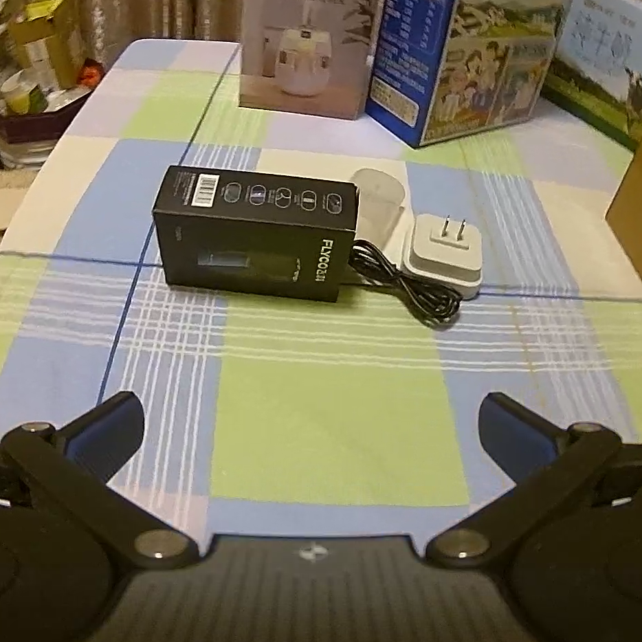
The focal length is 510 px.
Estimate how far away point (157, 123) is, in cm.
51.1
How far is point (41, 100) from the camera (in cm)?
94.2
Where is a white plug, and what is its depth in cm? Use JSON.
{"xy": [443, 248], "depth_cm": 38.2}
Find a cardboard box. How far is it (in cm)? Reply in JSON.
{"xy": [629, 64], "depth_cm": 56.6}
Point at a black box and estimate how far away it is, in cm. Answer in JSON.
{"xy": [232, 229], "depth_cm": 31.5}
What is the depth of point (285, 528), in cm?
24.8
